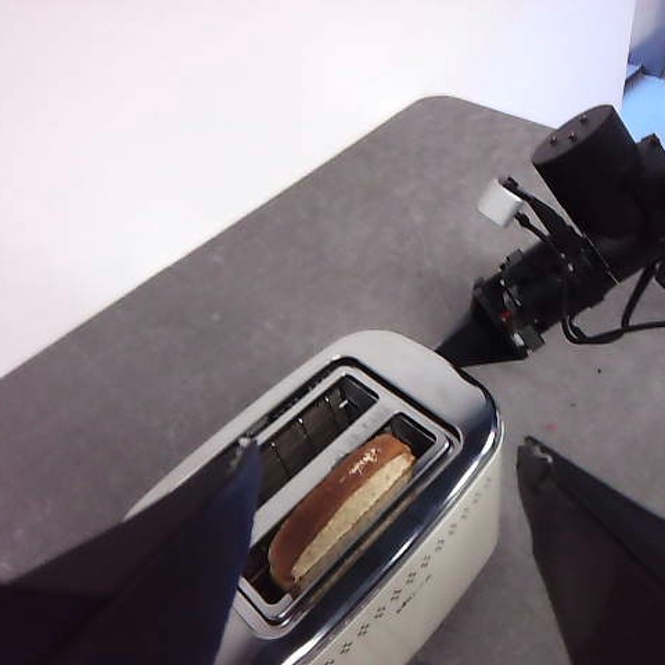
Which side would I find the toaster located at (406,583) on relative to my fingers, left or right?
right
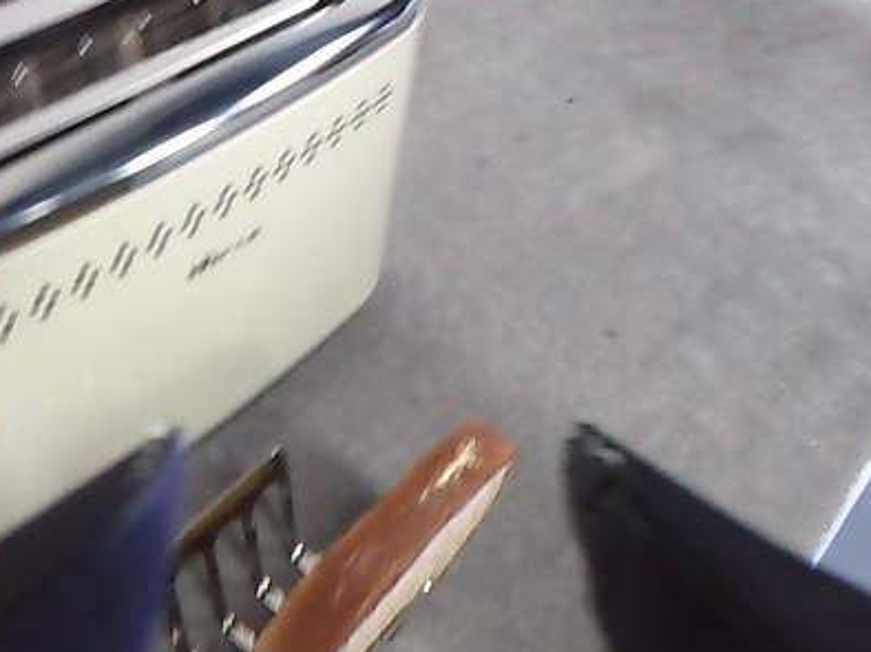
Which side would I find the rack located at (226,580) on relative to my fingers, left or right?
left
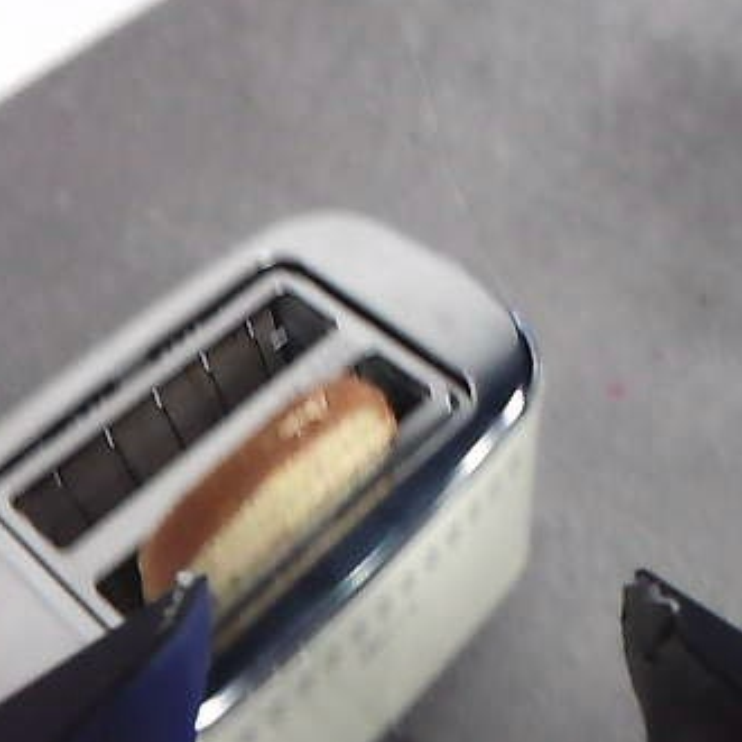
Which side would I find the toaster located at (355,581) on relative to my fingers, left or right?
left
